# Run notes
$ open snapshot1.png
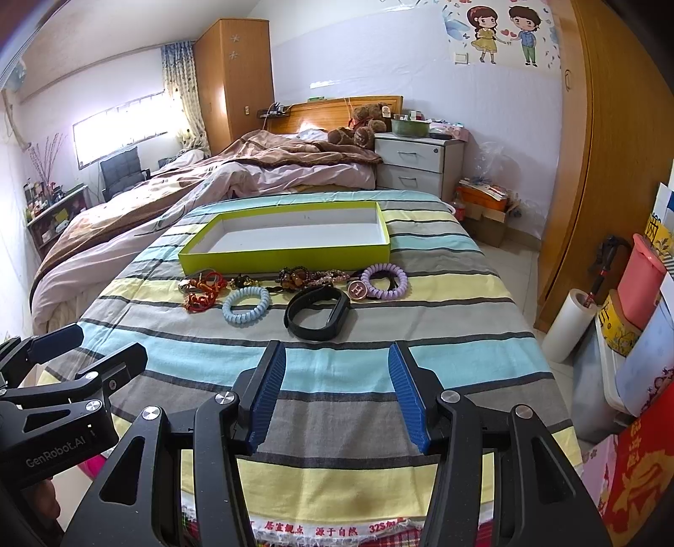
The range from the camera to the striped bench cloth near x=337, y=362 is 0.202 meters.
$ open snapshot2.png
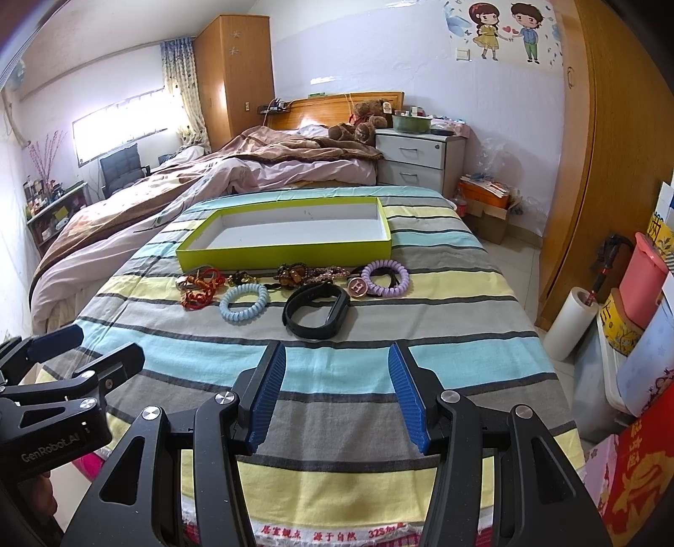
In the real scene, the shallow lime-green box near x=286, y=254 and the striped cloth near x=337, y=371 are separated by 0.154 meters, point to point.
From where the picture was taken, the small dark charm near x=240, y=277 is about 0.286 meters away.
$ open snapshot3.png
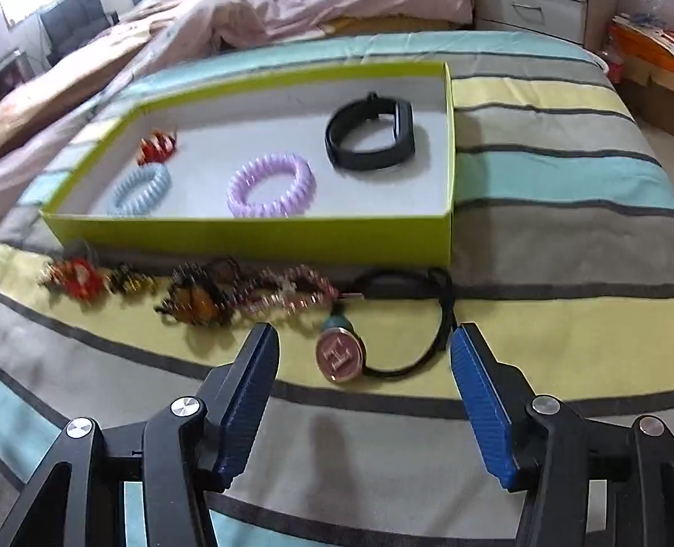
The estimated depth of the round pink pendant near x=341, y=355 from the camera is 0.141 meters.
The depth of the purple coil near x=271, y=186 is 0.220 meters.
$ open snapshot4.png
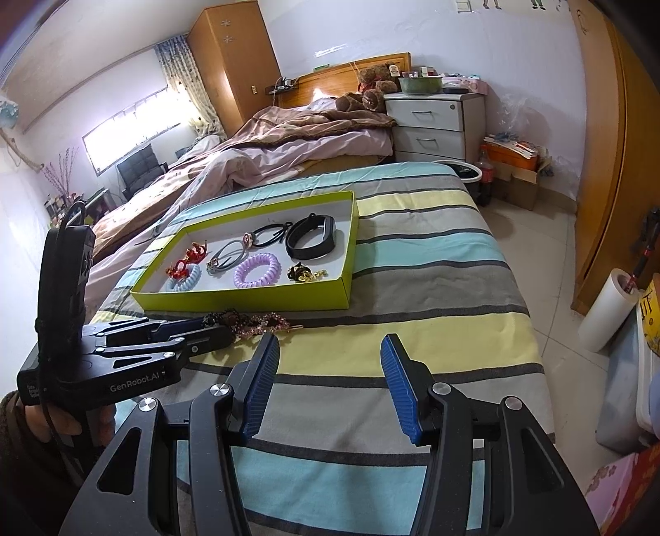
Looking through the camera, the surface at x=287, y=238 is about 0.271 meters away.
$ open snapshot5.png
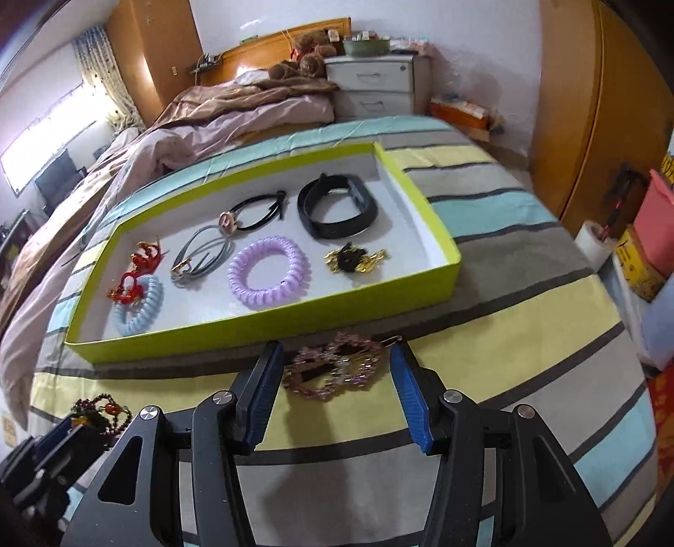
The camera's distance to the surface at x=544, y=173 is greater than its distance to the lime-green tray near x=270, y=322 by 0.644 meters.
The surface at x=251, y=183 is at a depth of 0.214 meters.
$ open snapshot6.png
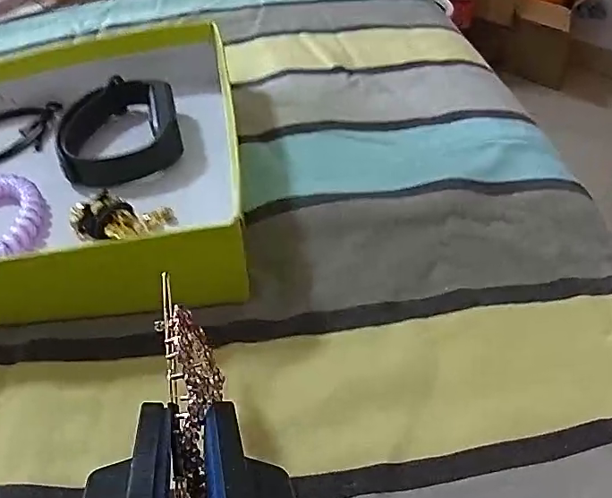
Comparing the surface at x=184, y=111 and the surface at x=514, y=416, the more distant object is the surface at x=184, y=111.
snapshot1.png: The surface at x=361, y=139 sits 1.259 meters from the camera.
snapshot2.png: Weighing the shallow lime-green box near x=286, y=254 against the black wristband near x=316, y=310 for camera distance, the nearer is the black wristband.
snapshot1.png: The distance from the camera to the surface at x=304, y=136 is 1.783 meters.
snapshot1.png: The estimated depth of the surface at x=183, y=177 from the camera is 1.339 meters.
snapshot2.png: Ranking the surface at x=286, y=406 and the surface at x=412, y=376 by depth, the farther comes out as the surface at x=286, y=406.
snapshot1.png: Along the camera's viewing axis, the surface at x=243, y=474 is 0.126 meters out.
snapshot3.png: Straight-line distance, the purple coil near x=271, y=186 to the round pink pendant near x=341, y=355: 0.121 meters.
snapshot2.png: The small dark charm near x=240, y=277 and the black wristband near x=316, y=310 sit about 0.104 meters from each other.
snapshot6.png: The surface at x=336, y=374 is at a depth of 0.155 meters.
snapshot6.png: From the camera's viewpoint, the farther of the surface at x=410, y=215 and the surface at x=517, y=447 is the surface at x=410, y=215.
